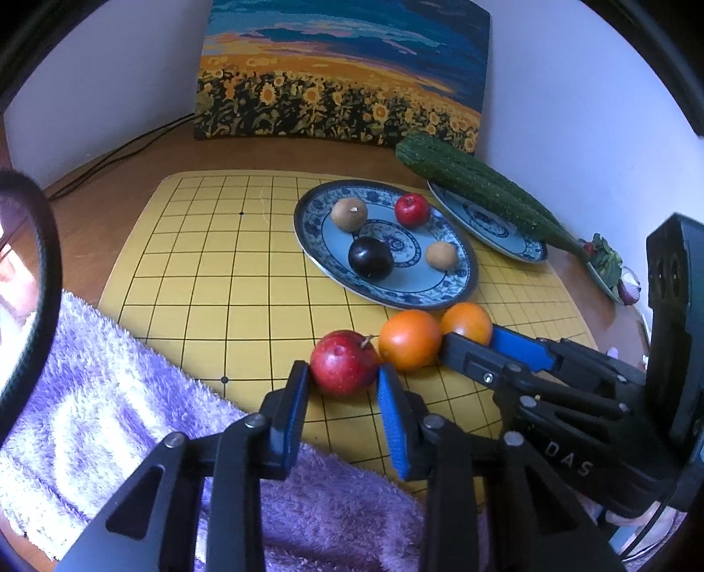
Depth reading at the dark plum located at (371, 258)?
(A) 6 in
(B) 3 in
(C) 12 in
Answer: (A) 6 in
Find which of the blue-patterned plate located at (458, 286) and the sunflower painting located at (343, 75) lies farther from the camera.
(A) the blue-patterned plate
(B) the sunflower painting
Answer: (B) the sunflower painting
How far does the camera sit from the small red fruit located at (412, 210)?
(A) 2 in
(B) 4 in
(C) 8 in
Answer: (C) 8 in
Need to know the nearer one: point (186, 344) or the yellow grid mat located at (211, 282).
(A) the yellow grid mat located at (211, 282)
(B) point (186, 344)
Answer: (B) point (186, 344)
Calculate the distance from the sunflower painting located at (343, 75) to the dark plum located at (371, 258).
(A) 5 in
(B) 8 in
(C) 3 in
(D) 13 in
Answer: (D) 13 in
Depth estimate for point (434, 82), please.
(A) 13 in
(B) 23 in
Answer: (A) 13 in
what is distance between the small red fruit located at (412, 210) and the blue-patterned plate located at (458, 286)
Answer: 3 in.
Which would the camera see as farther away: the red apple located at (344, 363) or point (183, 95)?
(A) the red apple located at (344, 363)
(B) point (183, 95)
Answer: (B) point (183, 95)
